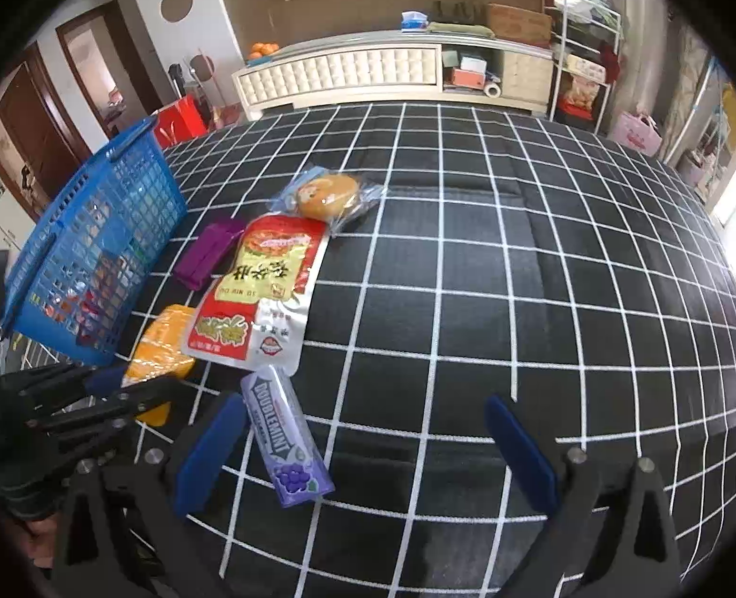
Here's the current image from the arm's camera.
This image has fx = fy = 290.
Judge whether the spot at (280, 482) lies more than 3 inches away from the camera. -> yes
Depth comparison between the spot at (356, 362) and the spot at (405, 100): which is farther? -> the spot at (405, 100)
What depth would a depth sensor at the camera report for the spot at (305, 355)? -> 7 inches
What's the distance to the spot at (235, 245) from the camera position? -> 9 inches
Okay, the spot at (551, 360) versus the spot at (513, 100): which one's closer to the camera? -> the spot at (551, 360)
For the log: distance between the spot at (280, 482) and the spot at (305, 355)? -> 3 inches
